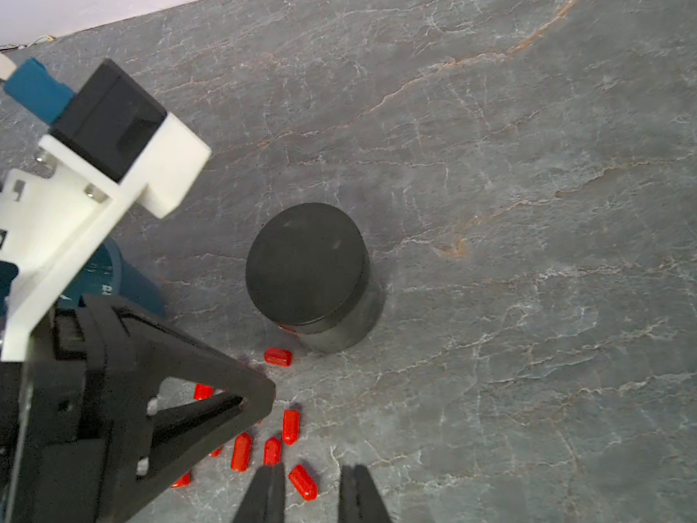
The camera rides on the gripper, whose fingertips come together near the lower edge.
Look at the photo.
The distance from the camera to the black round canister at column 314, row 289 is 9 inches.
